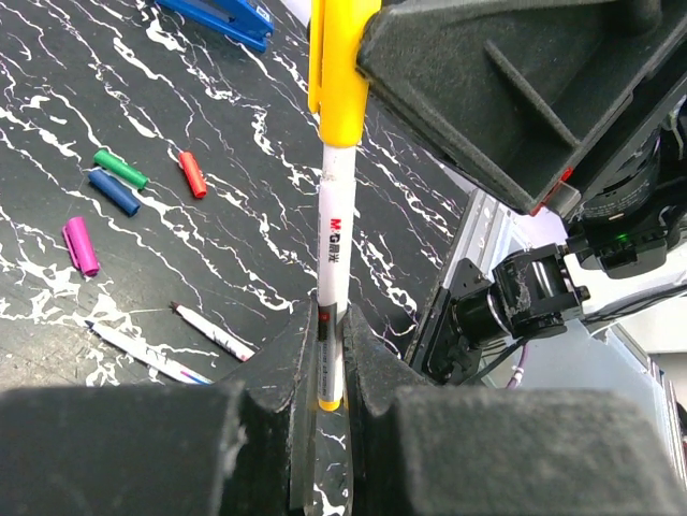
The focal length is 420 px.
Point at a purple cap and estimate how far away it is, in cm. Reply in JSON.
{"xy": [78, 244], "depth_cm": 29.3}
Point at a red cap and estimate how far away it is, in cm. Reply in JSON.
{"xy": [191, 173], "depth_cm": 37.4}
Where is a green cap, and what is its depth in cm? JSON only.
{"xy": [120, 169], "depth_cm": 33.7}
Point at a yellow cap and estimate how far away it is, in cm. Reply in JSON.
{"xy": [338, 75], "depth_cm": 9.1}
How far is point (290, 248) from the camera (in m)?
0.415
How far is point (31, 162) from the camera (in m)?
0.307
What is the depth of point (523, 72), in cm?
11.5
